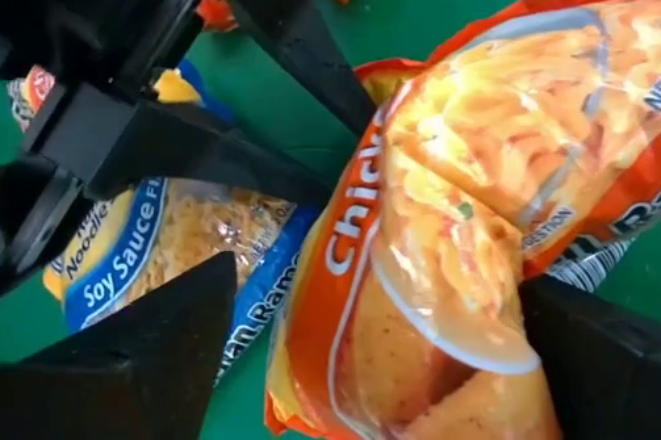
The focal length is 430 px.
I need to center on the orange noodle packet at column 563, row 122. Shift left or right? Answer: Right
